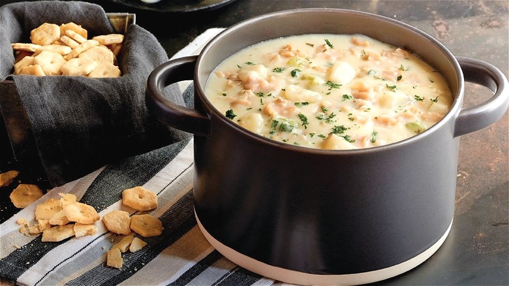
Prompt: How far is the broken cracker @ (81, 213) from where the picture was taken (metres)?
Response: approx. 0.764 m

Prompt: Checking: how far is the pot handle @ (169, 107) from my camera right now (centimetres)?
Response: approx. 69.8 cm

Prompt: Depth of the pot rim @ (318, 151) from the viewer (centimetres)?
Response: approx. 65.5 cm

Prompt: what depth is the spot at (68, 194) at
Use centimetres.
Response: approx. 78.4 cm

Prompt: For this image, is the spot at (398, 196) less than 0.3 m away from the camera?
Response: no

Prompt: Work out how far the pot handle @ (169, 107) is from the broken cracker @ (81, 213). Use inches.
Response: approx. 4.6 in

